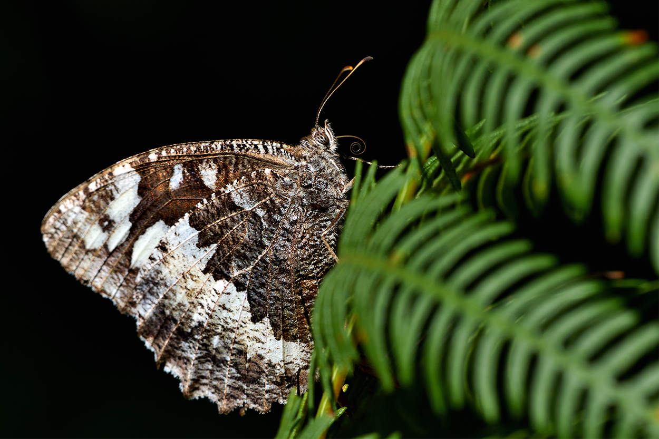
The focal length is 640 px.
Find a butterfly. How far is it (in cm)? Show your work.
Location: (212, 255)
Endpoints: (51, 207), (318, 289)
Apparent span = √((318 - 51)² + (289 - 207)²) = 279 px
Real span ≈ 3.7 cm
Distance from the camera = focal length × real span / apparent span = 640 × 3.7 / 279 = 8.5 cm
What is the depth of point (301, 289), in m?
0.084
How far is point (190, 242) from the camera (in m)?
0.085
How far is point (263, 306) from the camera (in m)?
0.086
